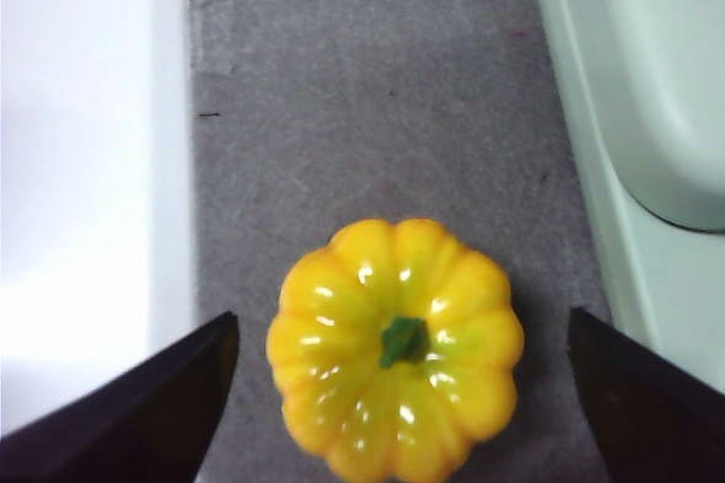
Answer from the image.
Fingertips to the pumpkin: how far? [inches] Leave out the unit.
1.2
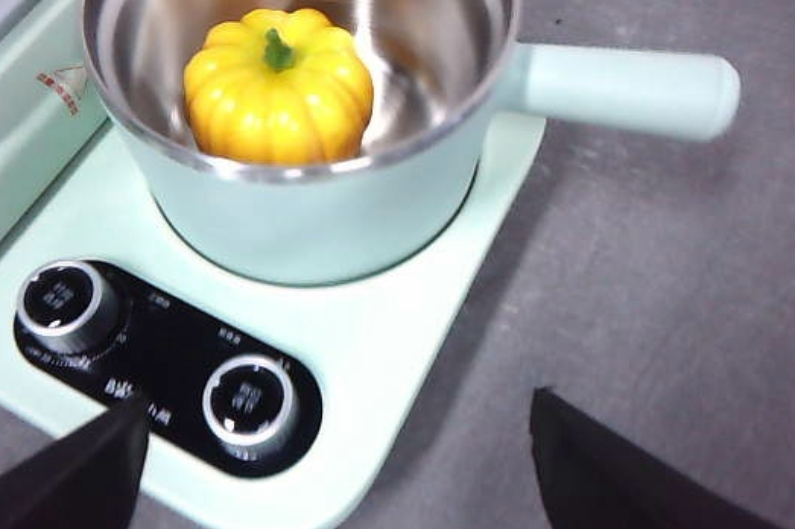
Fingertips to the steamer near (297, 213): how far? [inches] Leave out the unit.
4.6
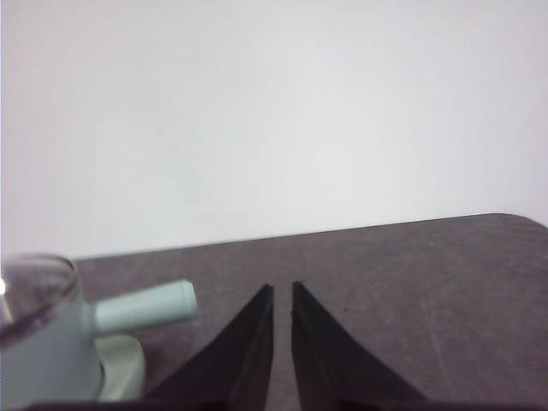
Fingertips to the steamer near (43, 347): how far? [inches] Leave out the unit.
8.2
